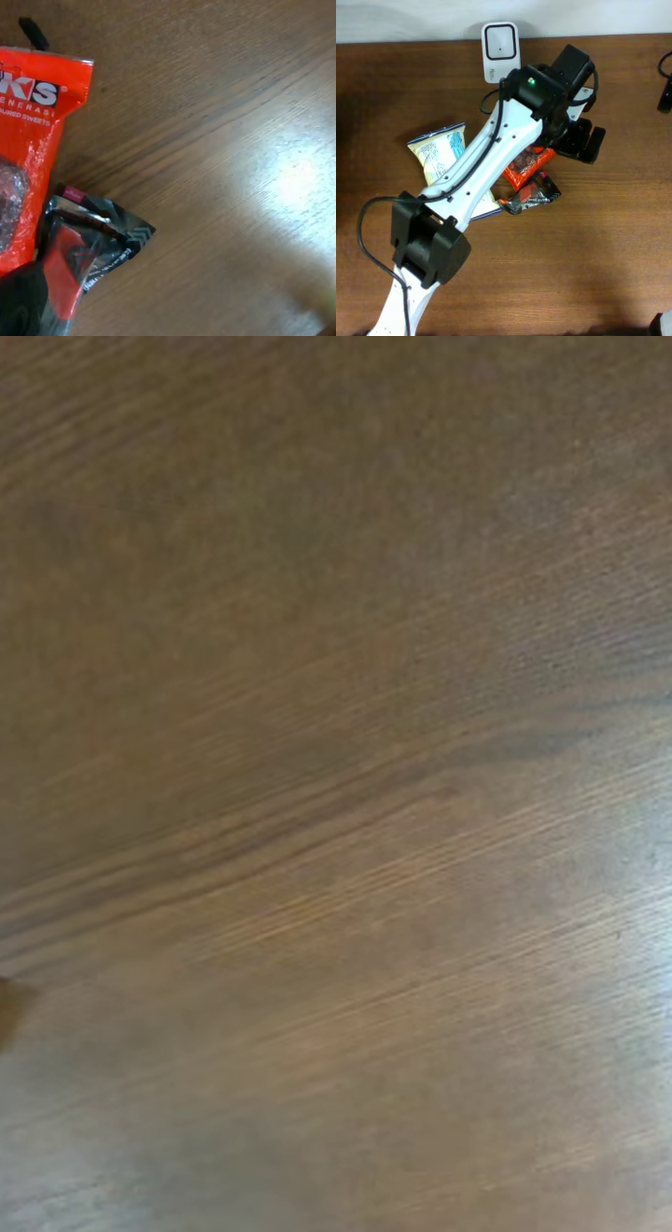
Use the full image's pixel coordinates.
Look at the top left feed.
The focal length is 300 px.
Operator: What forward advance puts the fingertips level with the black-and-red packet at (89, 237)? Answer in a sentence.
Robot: Measured along the approach axis, the fingertips are short of the black-and-red packet at (89, 237) by 11 cm.
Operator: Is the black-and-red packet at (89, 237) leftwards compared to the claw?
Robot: yes
